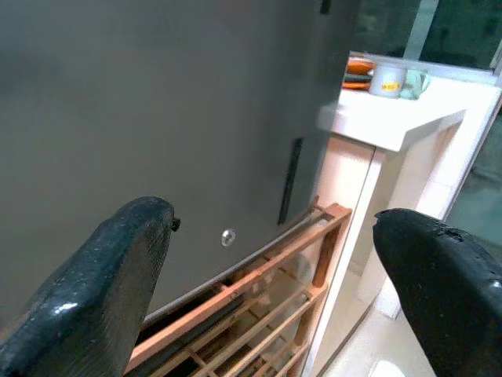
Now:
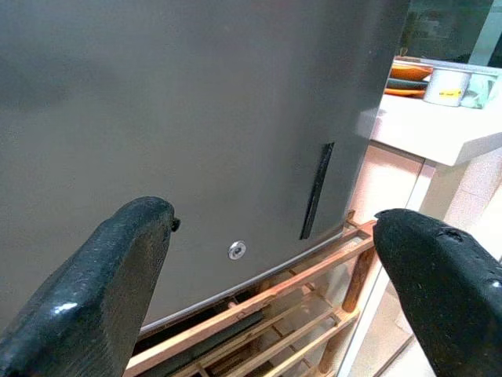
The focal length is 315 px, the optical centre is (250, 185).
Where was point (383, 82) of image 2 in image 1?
[339, 79]
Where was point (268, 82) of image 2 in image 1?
[250, 88]
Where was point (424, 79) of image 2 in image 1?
[368, 73]
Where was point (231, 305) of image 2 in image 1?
[224, 287]
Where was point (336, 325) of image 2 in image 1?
[308, 300]
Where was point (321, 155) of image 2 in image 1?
[292, 148]
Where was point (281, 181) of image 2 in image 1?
[261, 173]
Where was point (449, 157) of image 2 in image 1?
[395, 144]
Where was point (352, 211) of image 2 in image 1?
[317, 197]
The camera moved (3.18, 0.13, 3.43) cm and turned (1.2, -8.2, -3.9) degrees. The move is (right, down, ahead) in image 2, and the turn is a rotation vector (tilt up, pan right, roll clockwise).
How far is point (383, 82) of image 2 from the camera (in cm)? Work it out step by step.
Match in image 1: (339, 79)
Lens distortion: small
Corrected for the turn = (339, 79) rotated by (-1.2, 8.2, 3.9) degrees = (397, 89)
Shift in x = 397 - 383 = 14 px
Pixels from centre = 397 - 250 = 147 px
Depth = (focal length * move right - pixels from centre * move ahead) / shift = (315 * 3.18 - 147 * 3.43) / 14 = (1001.7 - 504.21) / 14 = 497.49 / 14 = 35.5 cm
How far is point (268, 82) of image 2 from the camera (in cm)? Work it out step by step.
Match in image 1: (250, 88)
Lens distortion: small
Corrected for the turn = (250, 88) rotated by (-1.2, 8.2, 3.9) degrees = (302, 96)
Shift in x = 302 - 268 = 34 px
Pixels from centre = 302 - 250 = 52 px
Depth = (focal length * move right - pixels from centre * move ahead) / shift = (315 * 3.18 - 52 * 3.43) / 34 = (1001.7 - 178.36) / 34 = 823.34 / 34 = 24.2 cm
